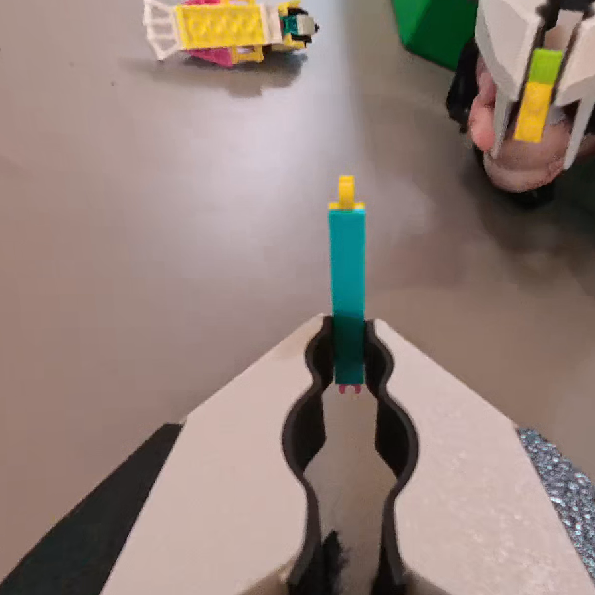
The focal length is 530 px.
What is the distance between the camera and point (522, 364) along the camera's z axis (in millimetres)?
235

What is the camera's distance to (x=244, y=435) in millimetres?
92

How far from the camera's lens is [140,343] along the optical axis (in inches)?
6.83

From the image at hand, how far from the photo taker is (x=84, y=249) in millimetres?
188

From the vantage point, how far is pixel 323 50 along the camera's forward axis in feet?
1.088

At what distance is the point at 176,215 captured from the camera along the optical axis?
0.697ft

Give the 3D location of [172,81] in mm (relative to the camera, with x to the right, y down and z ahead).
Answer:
(-52, -91, 260)

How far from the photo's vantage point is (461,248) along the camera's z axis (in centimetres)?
27.2

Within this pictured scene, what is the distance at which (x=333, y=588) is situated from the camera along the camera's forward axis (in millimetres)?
144

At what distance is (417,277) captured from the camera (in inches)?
9.61
